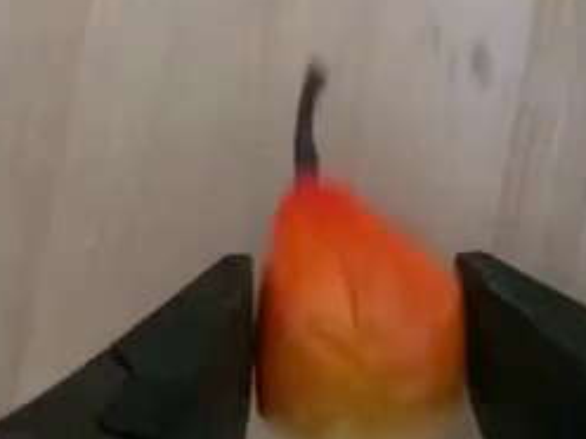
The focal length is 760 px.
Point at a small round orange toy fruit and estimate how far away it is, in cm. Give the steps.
Location: (360, 300)
Endpoints: (267, 254), (433, 260)
Span in the image = √((433 - 267)² + (260 - 254)²) = 166 px
True span ≈ 2.2 cm
Distance from the camera = focal length × true span / span in the image = 760 × 2.2 / 166 = 10.1 cm
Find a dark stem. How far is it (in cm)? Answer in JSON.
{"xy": [308, 161], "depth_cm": 11.7}
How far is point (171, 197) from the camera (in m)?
0.120
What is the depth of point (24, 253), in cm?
12.3
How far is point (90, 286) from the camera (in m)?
0.121
